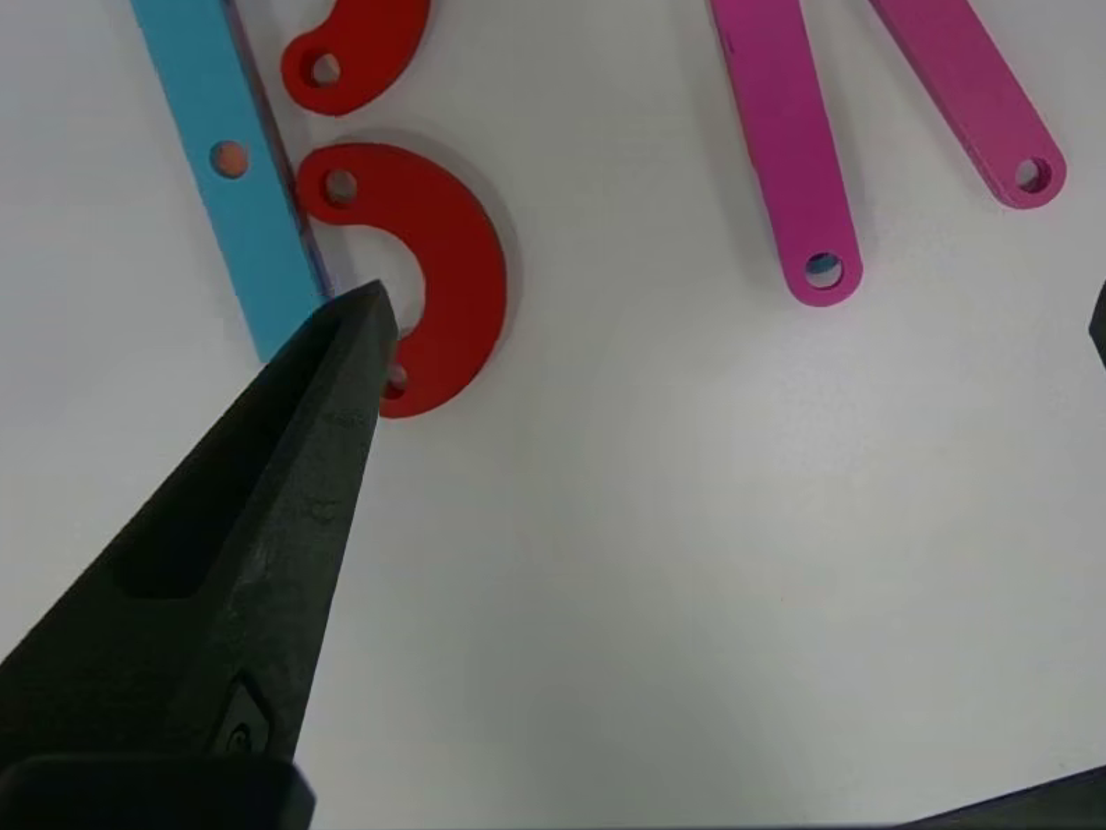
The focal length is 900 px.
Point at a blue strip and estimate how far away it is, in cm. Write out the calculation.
Pixel: (218, 129)
Opposite edges: (180, 137), (264, 107)
Size in the image = √((264 - 180)² + (137 - 107)²) = 89 px
Real size ≈ 2.2 cm
Distance = focal length × real size / size in the image = 900 × 2.2 / 89 = 22.2 cm
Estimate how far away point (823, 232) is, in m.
0.228
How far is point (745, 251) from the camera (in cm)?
23.7
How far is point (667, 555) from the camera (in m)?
0.255
